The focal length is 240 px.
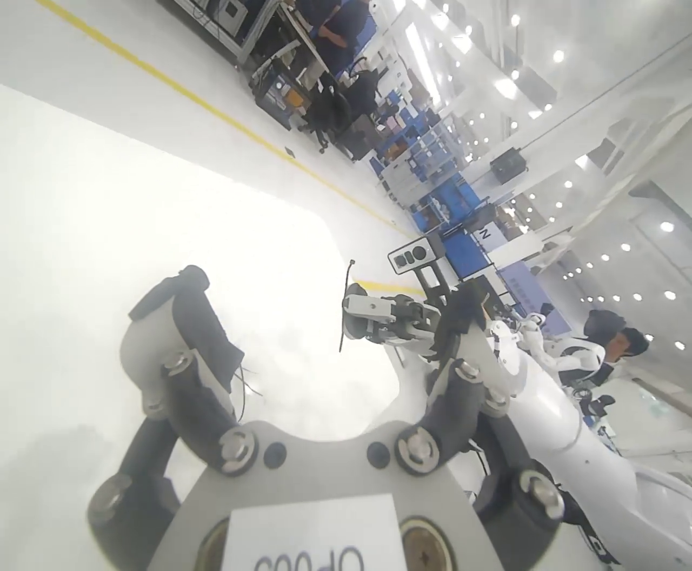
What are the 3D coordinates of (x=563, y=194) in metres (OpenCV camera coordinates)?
(5.404, -2.088, 5.650)

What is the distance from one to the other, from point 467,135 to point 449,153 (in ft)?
1.779

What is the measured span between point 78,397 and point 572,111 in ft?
23.445

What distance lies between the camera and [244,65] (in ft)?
8.677

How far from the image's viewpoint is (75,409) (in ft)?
0.713

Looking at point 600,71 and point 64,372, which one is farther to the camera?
point 600,71

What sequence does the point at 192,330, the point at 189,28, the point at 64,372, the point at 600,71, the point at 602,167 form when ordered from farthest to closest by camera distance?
the point at 602,167 > the point at 600,71 > the point at 189,28 > the point at 64,372 > the point at 192,330

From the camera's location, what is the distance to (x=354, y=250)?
8.917ft

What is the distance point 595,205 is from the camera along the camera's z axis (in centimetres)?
486.5

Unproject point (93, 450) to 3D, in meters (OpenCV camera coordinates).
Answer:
(-0.213, 0.148, 0.214)

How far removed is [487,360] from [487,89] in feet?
22.050

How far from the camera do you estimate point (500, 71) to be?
179.69 inches

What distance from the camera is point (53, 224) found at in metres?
0.270

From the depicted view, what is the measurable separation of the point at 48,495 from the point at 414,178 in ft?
20.253

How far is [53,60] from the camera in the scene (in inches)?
44.16

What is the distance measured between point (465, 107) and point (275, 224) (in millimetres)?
6247

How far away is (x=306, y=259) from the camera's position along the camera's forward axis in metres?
0.623

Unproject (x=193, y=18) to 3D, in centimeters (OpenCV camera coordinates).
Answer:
(-138.0, -263.1, 239.0)

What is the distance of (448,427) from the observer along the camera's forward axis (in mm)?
66

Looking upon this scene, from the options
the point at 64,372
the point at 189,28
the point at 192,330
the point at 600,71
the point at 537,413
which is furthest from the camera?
the point at 600,71

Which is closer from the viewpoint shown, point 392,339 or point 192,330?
point 192,330

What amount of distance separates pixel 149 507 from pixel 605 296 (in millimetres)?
7813
